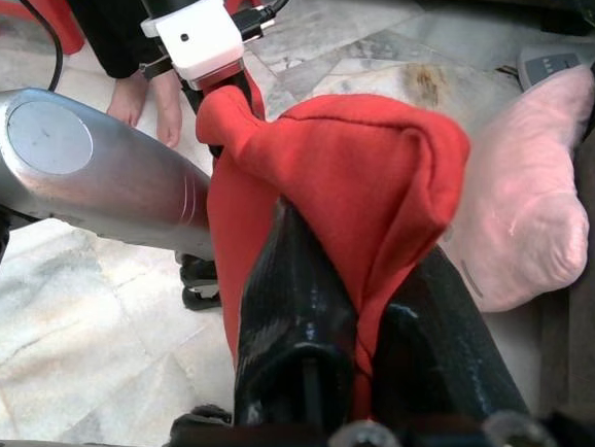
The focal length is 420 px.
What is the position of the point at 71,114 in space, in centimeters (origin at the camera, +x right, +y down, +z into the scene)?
(-14.9, -7.2, 26.8)

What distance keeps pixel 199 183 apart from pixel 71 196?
0.364 feet

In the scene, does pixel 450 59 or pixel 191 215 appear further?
pixel 450 59

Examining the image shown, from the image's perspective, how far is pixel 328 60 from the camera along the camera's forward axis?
38.72 inches

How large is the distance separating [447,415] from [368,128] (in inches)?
1.87

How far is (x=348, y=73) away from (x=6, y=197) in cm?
84.1

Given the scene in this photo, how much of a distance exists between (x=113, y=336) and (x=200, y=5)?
69.8 centimetres

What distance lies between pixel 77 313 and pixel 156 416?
0.262 metres

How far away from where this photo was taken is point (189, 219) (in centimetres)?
35.6

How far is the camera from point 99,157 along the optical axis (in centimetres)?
27.6

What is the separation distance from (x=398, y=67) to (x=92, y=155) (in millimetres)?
841

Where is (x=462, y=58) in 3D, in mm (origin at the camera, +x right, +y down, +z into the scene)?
(384, -385, 961)

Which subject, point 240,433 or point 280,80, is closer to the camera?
point 240,433

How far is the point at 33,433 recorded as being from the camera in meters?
0.721

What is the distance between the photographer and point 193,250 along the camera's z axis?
0.403 m

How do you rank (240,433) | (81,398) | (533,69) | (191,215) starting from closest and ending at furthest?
(240,433) → (191,215) → (81,398) → (533,69)

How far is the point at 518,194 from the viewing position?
0.562 m

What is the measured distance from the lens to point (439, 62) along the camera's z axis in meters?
0.954

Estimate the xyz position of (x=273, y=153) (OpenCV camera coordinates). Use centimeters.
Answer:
(-0.5, -1.3, 7.6)

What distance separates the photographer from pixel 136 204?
0.305 metres

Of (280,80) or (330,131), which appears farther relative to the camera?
(280,80)

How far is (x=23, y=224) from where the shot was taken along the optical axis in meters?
0.279

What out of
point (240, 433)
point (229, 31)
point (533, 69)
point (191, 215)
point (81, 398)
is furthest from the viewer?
point (533, 69)
